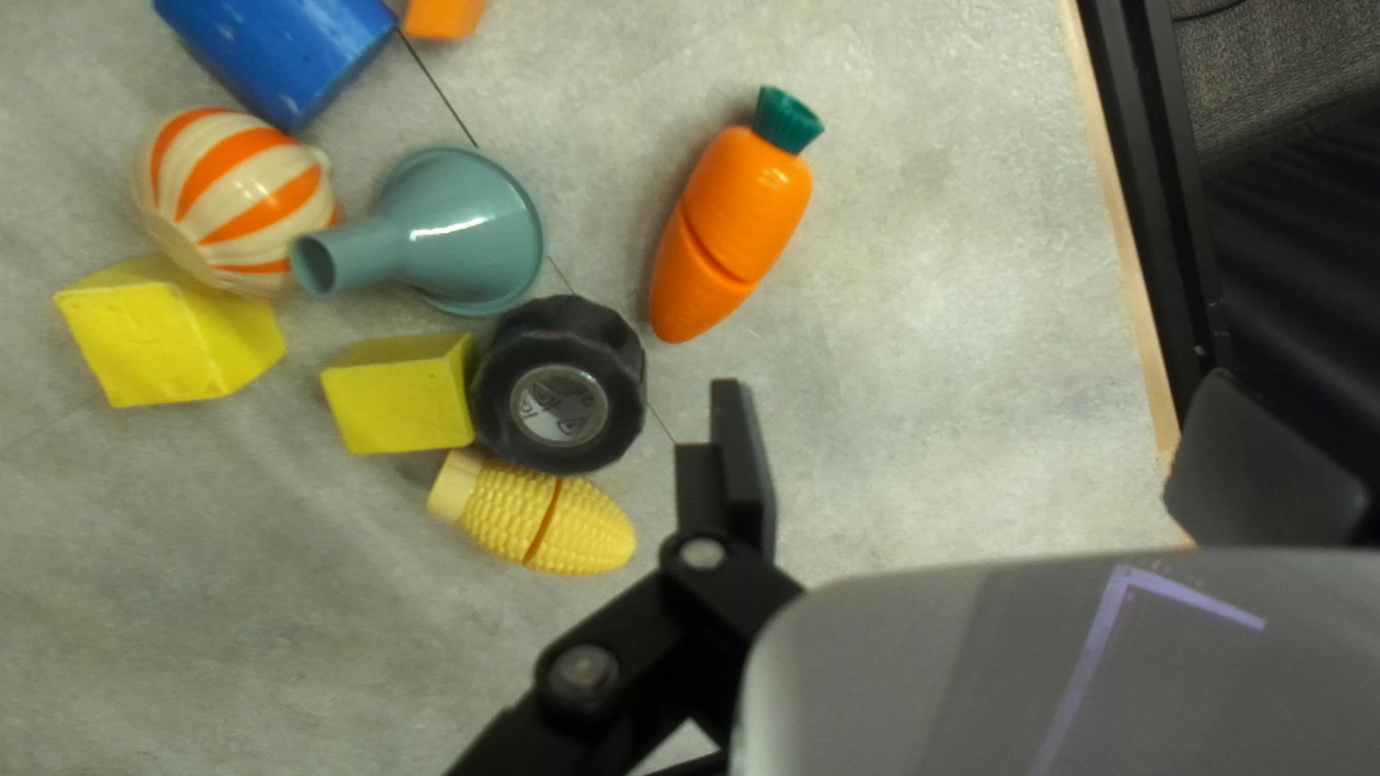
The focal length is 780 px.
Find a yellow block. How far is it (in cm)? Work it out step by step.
Position in the image: (180, 338)
Endpoints: (139, 257), (208, 398)
Size in the image = √((208 − 139)² + (398 − 257)²) = 157 px
True size ≈ 4.7 cm
Depth = focal length × true size / size in the image = 780 × 4.7 / 157 = 23.4 cm
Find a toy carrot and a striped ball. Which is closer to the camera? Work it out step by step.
Toy carrot: at (740, 208), depth ≈ 21.3 cm
Striped ball: at (232, 187), depth ≈ 19.2 cm
Compare the depths: 19.2 < 21.3
Closer: striped ball
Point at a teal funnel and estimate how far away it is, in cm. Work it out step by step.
Position in the image: (448, 236)
Endpoints: (412, 285), (430, 147)
Size in the image = √((430 − 412)² + (285 − 147)²) = 139 px
True size ≈ 4.1 cm
Depth = focal length × true size / size in the image = 780 × 4.1 / 139 = 23.0 cm
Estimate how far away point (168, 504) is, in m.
0.300
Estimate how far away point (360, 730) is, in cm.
37.6
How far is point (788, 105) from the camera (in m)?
0.207
